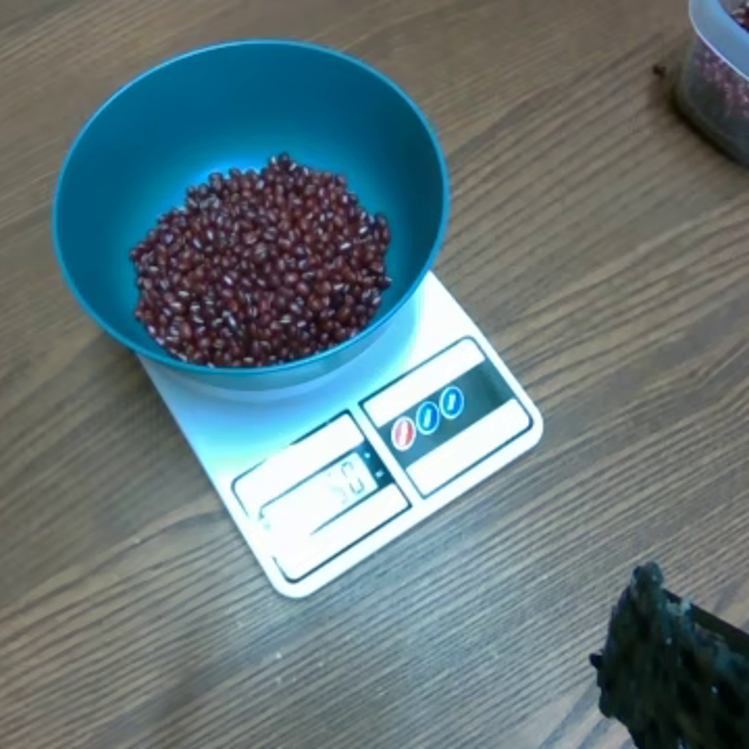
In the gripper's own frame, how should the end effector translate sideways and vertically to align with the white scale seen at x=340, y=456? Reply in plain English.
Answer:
In the gripper's own frame, pointing the fingers straight at the white scale seen at x=340, y=456 calls for a shift of 21 millimeters to the right and 105 millimeters down.
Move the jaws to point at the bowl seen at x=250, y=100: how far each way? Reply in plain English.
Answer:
Aiming the tool tip at the bowl seen at x=250, y=100 without moving forward requires 24 millimeters to the left and 48 millimeters up.
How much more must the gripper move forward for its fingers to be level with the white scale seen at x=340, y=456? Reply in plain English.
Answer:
The remaining forward travel before the fingers are even with the white scale seen at x=340, y=456 is 203 millimeters.
